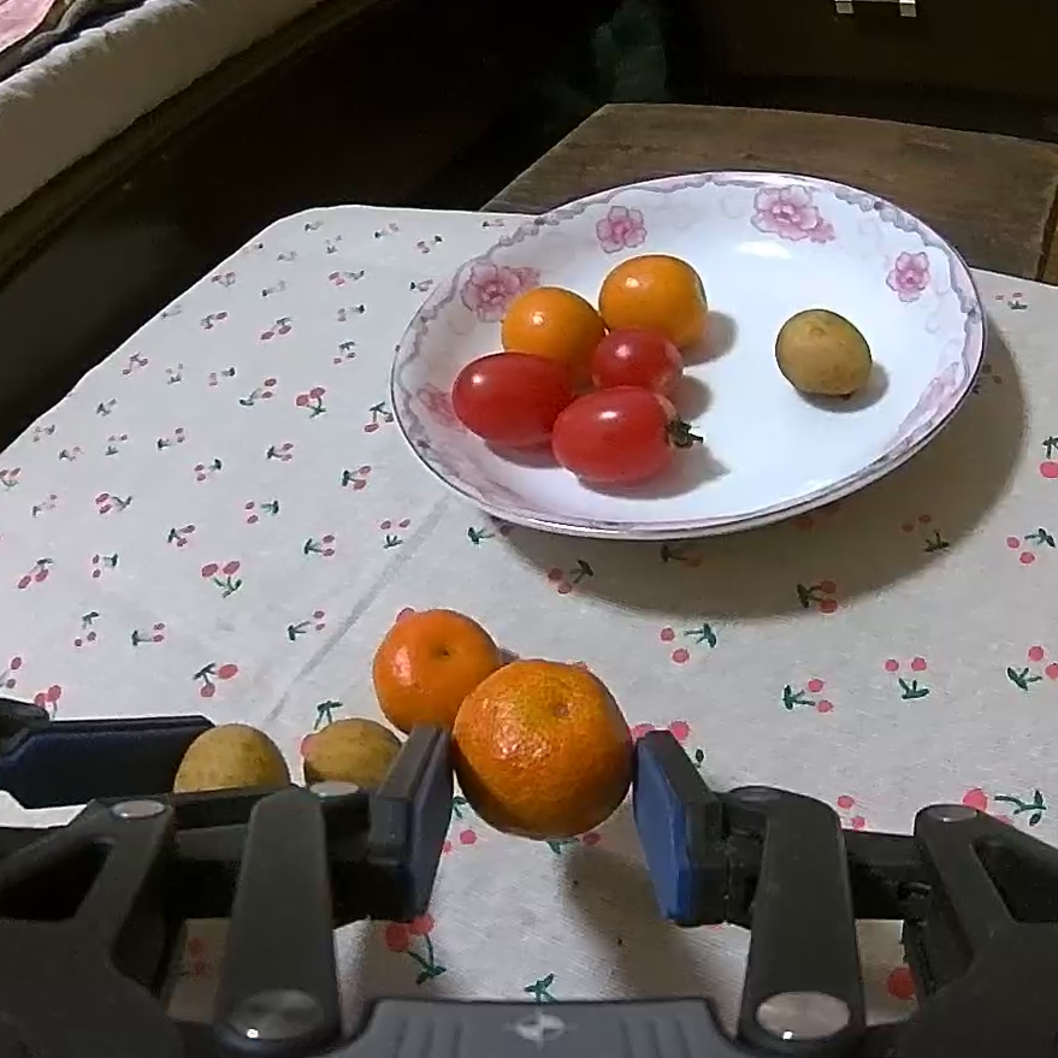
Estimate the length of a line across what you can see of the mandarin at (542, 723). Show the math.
True size: about 2.9 cm
Edge pixels: (542, 661), (542, 838)
Size in pixels = 838 - 661 = 177 px
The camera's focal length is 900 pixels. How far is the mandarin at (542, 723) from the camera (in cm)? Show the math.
Depth = focal length * true size / size in pixels = 900 * 2.9 / 177 = 14.7 cm
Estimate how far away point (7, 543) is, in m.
0.331
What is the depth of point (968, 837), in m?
0.081
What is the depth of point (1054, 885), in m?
0.071
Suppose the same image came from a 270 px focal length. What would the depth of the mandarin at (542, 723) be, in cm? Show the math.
Depth = focal length * true size / size in pixels = 270 * 2.9 / 177 = 4.4 cm
